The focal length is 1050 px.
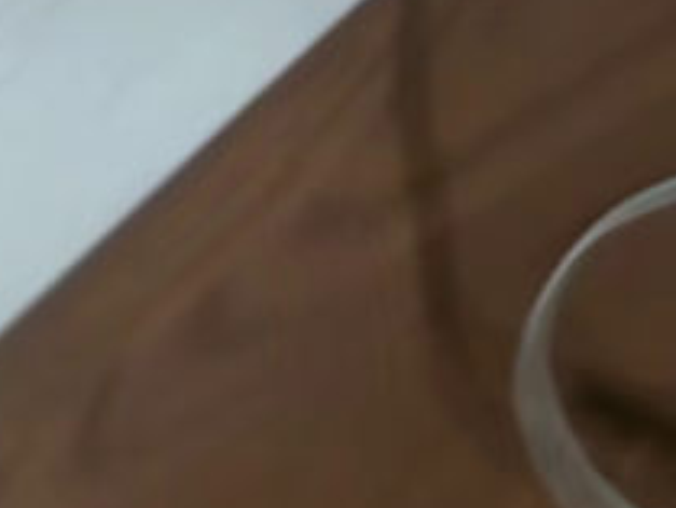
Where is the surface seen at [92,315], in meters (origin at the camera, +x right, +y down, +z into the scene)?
(-0.127, 0.032, 0.533)

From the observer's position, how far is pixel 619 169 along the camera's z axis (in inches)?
16.69

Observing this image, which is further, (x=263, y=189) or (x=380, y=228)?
(x=263, y=189)

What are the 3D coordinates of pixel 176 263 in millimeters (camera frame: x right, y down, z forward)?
(-81, 5, 516)

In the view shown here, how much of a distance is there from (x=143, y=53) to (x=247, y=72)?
0.059 meters

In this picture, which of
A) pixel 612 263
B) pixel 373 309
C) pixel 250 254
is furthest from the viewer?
pixel 250 254

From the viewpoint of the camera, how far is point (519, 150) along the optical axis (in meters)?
0.445

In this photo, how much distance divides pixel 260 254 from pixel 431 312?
0.093 m

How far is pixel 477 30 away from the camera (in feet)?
1.541

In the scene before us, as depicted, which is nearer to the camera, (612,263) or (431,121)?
(612,263)

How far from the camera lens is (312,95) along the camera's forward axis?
503mm

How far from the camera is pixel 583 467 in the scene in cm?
40.0

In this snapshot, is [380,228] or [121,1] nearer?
[121,1]

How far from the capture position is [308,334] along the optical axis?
1.540 feet

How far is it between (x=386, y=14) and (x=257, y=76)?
0.067 m

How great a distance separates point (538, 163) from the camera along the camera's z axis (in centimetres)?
44.0

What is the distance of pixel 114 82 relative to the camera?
18.25 inches

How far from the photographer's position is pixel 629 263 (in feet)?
1.352

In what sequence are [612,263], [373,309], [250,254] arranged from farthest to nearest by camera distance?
[250,254], [373,309], [612,263]

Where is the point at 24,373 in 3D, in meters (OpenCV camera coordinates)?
(-0.168, 0.064, 0.545)

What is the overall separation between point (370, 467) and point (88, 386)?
16.4cm

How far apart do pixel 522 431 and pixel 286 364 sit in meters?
0.113

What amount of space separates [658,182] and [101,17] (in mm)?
231
